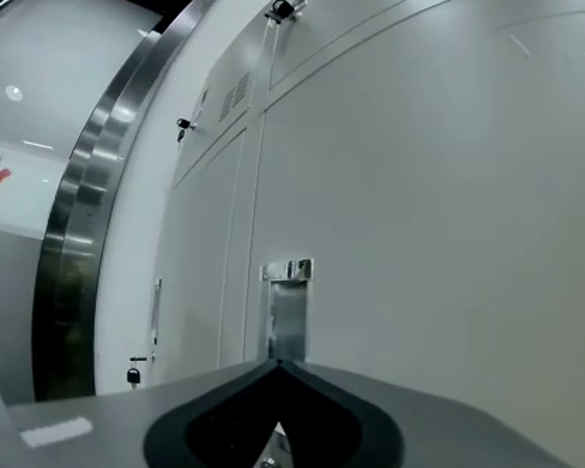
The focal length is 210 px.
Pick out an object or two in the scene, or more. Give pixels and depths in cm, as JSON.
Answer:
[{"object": "handle", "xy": [288, 309], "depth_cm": 12.0}]

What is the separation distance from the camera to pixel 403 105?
0.302 ft

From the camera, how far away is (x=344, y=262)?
0.311 feet

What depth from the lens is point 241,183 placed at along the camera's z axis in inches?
7.24

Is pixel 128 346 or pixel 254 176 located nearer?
pixel 254 176

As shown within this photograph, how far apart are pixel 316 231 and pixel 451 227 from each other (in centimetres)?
6.3

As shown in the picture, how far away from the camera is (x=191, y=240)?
0.244 metres

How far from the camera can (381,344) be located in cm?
7.3

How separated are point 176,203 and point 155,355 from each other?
258mm

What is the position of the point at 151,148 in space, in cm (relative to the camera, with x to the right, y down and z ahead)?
(-32.5, -20.6, 43.2)

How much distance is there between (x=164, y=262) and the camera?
0.323 metres

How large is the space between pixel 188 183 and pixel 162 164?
0.203 meters

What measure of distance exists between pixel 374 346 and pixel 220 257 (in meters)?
0.144

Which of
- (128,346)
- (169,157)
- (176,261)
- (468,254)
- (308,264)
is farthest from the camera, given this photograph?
(169,157)

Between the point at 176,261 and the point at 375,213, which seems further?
the point at 176,261

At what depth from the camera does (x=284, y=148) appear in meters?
0.153

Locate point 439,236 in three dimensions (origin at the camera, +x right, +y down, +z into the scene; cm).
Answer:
(5.3, 0.0, 6.9)

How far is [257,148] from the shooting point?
0.182 metres
